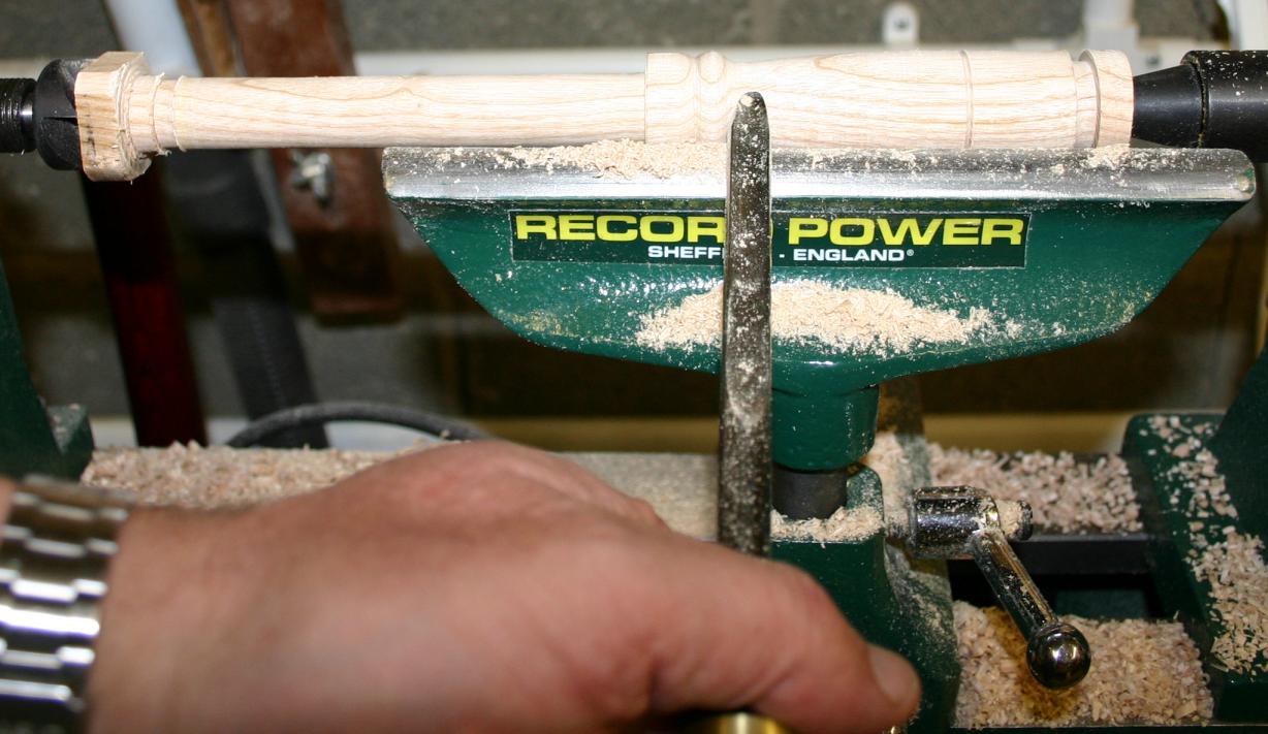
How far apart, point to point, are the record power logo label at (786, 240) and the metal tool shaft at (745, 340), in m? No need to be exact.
I get 0.05 m.
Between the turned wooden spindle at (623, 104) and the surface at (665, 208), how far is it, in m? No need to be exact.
~0.04 m
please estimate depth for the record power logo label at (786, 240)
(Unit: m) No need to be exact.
It's 0.58 m away.
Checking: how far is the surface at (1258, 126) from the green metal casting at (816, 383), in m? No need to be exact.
Roughly 0.18 m in a straight line.
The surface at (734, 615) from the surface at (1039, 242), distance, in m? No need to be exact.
~0.19 m
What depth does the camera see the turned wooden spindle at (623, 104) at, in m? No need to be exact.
Approximately 0.59 m.
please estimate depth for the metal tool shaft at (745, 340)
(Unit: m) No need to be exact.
Close to 0.54 m.
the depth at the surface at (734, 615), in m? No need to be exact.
Roughly 0.47 m.
